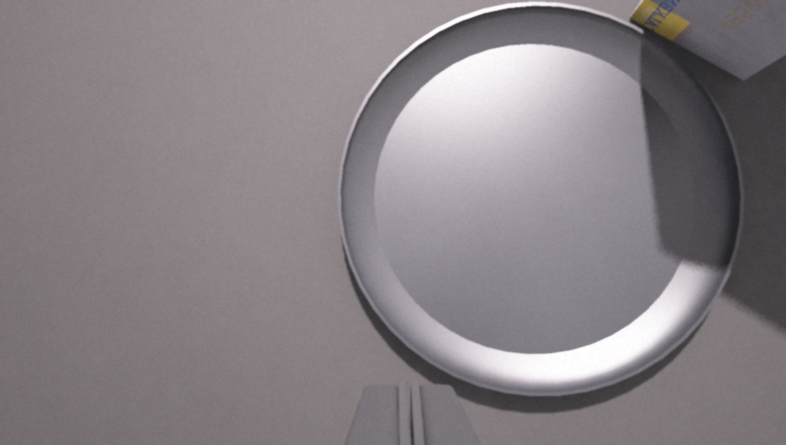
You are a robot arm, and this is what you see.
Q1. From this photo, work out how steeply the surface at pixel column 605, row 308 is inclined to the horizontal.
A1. 0°

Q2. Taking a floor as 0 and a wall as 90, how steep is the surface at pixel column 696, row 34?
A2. 90°

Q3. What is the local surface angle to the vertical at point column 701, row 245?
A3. 65°

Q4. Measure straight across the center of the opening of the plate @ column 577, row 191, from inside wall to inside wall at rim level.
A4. 6.4 inches

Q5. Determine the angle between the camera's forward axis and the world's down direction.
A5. 7°

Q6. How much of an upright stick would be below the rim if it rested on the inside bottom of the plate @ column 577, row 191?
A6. 0.4 inches

